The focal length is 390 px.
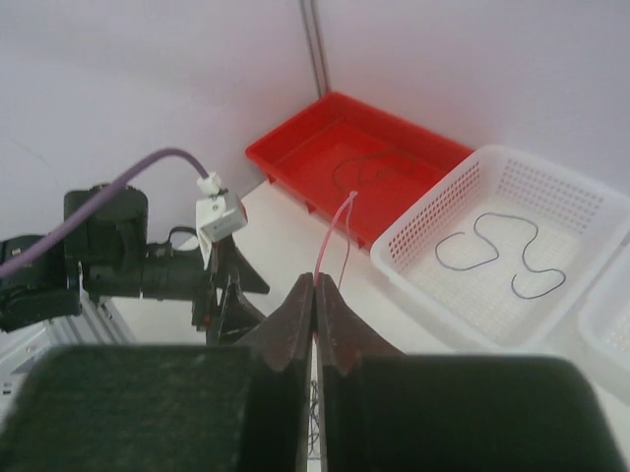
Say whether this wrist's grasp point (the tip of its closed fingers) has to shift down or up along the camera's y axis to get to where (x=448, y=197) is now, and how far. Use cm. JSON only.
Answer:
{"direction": "up", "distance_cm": 8.9}

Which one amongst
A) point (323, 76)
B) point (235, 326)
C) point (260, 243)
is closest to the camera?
point (235, 326)

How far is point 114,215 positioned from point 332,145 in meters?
0.692

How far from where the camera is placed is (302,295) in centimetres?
11.7

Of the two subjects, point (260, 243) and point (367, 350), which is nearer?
point (367, 350)

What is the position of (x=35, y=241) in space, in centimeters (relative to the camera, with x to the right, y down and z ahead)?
(-26.0, 0.5, 35.2)

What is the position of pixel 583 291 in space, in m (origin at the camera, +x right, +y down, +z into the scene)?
(0.364, 0.075, 0.511)

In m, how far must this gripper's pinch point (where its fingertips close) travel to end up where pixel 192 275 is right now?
0.270

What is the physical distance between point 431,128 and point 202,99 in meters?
0.485

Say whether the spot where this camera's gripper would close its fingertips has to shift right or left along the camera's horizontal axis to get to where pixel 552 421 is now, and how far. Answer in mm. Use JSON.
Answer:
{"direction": "right", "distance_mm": 20}

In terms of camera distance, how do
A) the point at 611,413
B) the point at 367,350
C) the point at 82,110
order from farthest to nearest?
the point at 82,110 > the point at 611,413 > the point at 367,350

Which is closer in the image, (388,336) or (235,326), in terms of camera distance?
(235,326)

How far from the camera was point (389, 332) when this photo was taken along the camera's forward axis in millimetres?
633

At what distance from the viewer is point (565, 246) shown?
2.171ft

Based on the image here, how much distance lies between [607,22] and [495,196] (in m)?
0.331

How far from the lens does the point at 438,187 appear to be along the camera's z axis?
0.668 m

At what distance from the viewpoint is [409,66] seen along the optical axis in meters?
0.750

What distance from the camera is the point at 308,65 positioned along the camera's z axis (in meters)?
0.925

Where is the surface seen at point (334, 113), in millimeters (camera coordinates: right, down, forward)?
(49, -322, 1000)

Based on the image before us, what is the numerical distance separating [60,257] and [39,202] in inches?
16.29

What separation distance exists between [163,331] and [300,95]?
25.11 inches

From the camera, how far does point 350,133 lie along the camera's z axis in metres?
0.973

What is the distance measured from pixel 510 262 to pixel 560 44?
0.341 m

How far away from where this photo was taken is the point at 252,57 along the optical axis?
2.666ft

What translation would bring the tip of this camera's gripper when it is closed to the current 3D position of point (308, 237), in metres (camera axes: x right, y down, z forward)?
(-0.013, -0.016, 0.642)

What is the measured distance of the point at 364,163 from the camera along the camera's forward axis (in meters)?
0.893

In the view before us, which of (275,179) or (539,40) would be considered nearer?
(539,40)
